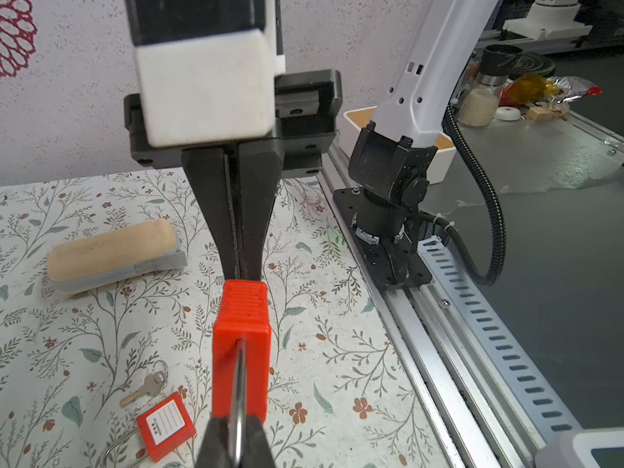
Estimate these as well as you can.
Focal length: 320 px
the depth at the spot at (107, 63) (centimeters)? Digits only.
52.9
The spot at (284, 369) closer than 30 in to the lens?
yes
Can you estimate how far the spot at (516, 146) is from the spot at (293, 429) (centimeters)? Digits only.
66.0
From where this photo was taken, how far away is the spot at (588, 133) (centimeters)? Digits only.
77.2
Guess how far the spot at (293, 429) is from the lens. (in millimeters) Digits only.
305
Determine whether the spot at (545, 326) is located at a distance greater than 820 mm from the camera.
no
